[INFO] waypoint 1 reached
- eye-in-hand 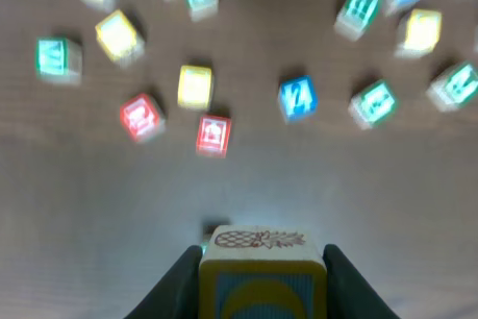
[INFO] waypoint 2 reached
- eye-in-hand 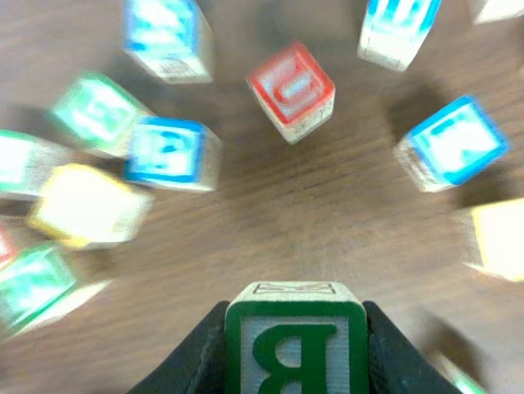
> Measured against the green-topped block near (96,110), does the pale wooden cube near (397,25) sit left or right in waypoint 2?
Right
